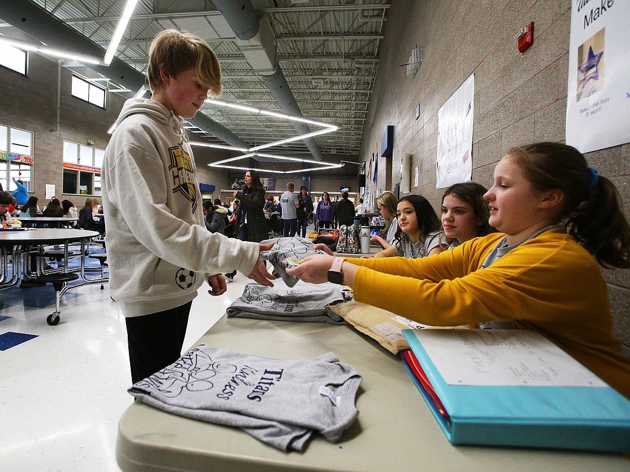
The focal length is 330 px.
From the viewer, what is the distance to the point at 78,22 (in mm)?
7076

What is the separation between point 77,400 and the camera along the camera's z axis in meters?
1.90

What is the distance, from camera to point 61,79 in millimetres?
10495

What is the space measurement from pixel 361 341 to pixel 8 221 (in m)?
5.94

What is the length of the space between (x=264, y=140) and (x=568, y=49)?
18481mm

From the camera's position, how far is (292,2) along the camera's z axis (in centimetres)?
624

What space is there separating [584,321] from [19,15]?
26.0 feet

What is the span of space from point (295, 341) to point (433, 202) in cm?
248

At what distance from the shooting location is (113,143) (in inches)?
39.0

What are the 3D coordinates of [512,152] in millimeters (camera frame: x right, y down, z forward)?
(539, -229, 912)

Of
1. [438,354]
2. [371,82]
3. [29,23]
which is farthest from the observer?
[371,82]

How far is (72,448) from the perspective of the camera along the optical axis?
1.52m

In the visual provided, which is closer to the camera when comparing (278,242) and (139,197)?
(139,197)

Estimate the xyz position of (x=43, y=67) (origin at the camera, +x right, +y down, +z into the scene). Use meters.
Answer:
(-8.14, -5.07, 9.87)

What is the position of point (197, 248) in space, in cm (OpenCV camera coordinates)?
(-32, 3, 90)

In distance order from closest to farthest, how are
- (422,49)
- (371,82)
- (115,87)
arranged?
(422,49) < (371,82) < (115,87)

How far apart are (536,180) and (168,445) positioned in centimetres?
97

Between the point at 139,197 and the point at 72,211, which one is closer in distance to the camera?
the point at 139,197

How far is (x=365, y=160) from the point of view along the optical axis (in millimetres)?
12804

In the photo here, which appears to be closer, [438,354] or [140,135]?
[438,354]

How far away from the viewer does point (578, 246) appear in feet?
2.42

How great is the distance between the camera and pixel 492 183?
5.86 feet

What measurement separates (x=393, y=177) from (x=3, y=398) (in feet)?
17.6
